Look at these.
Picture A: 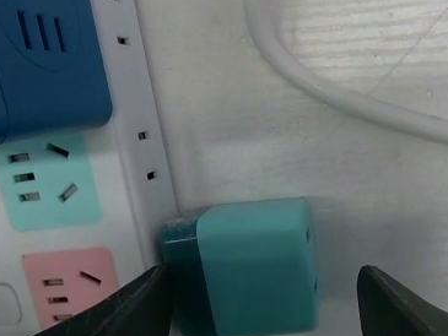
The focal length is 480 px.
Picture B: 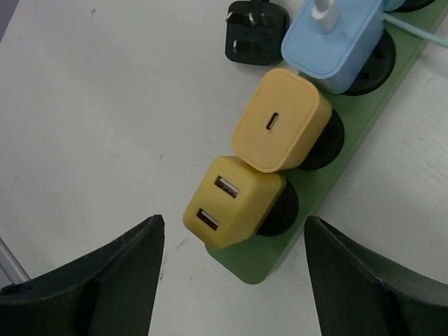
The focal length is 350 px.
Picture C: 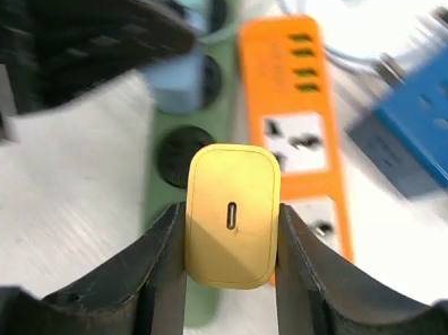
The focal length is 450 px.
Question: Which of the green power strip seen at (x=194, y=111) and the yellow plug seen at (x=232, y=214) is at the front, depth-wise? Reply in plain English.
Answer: The yellow plug is closer.

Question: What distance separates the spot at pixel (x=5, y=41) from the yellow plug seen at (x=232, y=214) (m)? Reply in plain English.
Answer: Just about 0.086 m.

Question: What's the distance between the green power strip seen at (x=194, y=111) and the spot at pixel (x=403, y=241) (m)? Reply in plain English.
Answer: About 0.150 m apart.

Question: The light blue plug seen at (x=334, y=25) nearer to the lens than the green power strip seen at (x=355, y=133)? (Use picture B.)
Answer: yes

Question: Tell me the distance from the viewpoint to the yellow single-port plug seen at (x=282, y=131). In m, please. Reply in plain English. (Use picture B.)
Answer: It's 0.146 m away.

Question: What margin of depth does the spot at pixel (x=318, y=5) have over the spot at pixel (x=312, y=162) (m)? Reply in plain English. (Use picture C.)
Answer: Around 0.048 m, I think.

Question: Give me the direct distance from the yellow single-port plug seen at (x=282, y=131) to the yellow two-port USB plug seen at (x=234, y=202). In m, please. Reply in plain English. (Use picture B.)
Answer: Estimated: 0.037 m.

